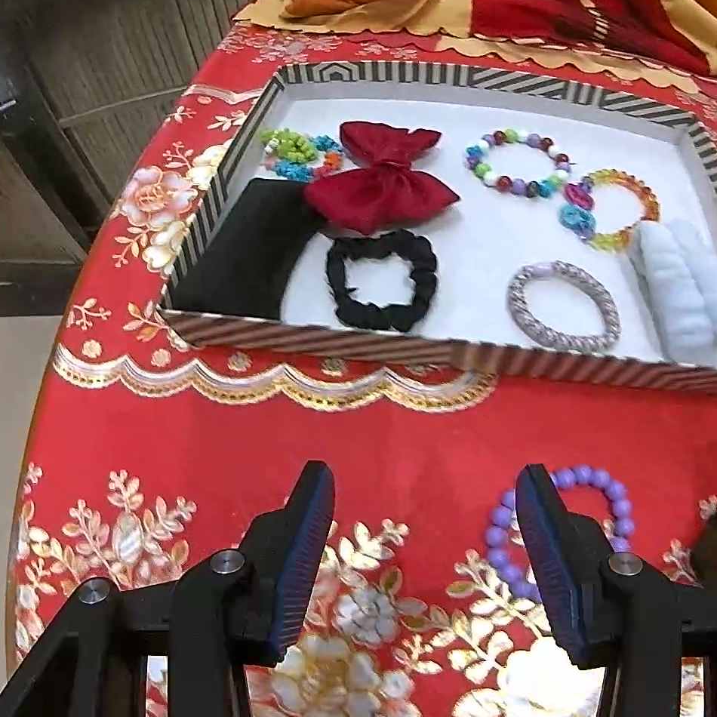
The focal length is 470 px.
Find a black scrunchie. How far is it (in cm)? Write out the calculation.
Location: (405, 244)
Edges: (329, 283), (437, 279)
Size in the image = sqrt((437 - 329)^2 + (283 - 279)^2) = 108 px
Physical size ≈ 5.6 cm
Depth = focal length * physical size / size in the image = 470 * 5.6 / 108 = 24.4 cm
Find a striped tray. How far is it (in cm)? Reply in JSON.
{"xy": [200, 330], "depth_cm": 21.4}
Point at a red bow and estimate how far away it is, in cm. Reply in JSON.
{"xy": [363, 200], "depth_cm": 24.4}
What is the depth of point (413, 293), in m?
0.237
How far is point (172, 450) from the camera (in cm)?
21.1
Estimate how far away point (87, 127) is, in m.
0.750
